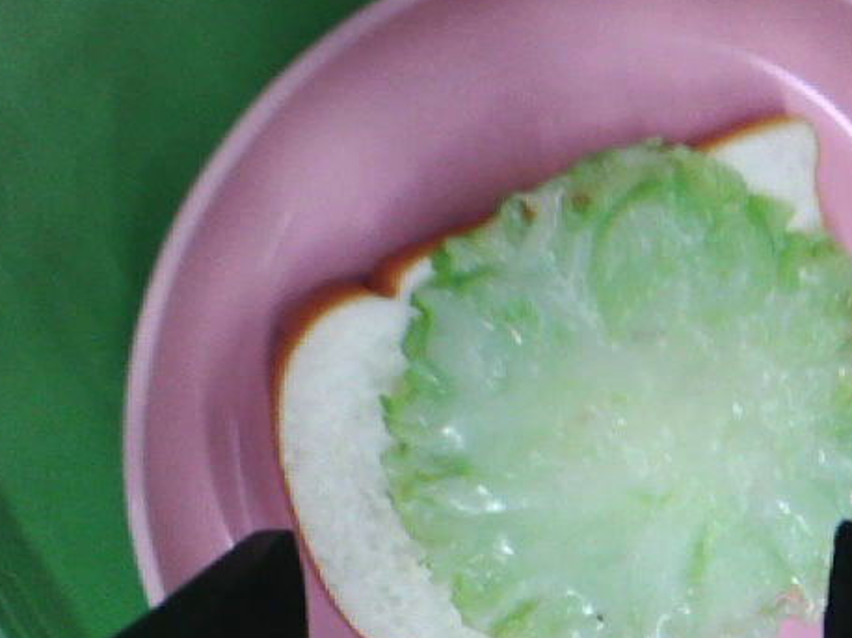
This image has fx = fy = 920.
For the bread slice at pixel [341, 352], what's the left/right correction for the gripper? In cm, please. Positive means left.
+4.4

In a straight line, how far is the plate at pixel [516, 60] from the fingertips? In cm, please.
11.8

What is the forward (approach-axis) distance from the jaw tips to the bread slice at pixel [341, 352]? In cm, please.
7.4

